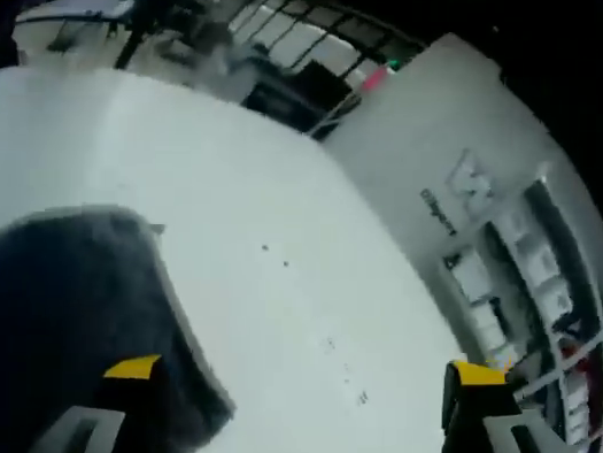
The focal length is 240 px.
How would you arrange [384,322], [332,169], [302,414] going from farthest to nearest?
[332,169] → [384,322] → [302,414]

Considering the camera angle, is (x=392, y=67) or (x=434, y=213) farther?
(x=392, y=67)

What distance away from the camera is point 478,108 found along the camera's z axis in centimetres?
177.2

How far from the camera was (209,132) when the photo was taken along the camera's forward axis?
41.2 centimetres

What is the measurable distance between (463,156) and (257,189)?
2.359m

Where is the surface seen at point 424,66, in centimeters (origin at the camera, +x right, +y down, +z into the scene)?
(129.9, -176.7, 195.8)

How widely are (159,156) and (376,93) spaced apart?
260.7cm

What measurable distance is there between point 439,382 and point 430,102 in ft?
8.258

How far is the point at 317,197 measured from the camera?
0.548 m

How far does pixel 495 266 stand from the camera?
69.16 inches

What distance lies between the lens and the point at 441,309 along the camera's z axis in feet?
6.514

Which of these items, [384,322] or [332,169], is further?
[332,169]

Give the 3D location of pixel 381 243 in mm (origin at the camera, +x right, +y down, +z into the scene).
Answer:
(226, 44, 660)

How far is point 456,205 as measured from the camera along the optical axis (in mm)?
2014

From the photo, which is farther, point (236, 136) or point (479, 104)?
point (479, 104)

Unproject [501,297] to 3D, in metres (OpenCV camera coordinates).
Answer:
(1.944, 0.615, 1.697)

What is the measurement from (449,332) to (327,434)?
0.660m

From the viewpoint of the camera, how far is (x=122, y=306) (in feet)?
0.389

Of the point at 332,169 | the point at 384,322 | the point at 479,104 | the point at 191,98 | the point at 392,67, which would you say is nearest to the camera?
the point at 384,322

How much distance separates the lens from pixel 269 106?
201.4cm

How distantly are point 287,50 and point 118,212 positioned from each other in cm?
485.8

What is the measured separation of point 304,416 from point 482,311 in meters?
2.123

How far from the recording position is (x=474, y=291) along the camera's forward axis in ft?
5.291
